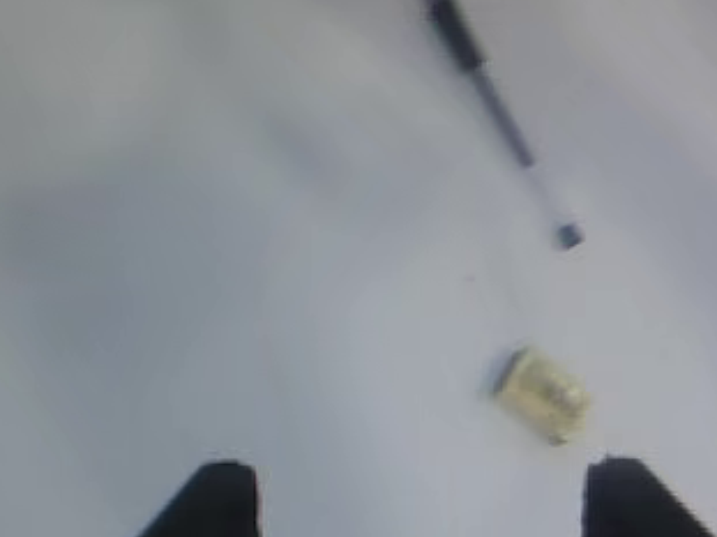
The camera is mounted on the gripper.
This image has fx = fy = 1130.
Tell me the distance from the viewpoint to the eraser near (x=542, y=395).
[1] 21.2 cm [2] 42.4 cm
2
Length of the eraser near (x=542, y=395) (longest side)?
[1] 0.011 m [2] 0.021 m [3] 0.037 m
3
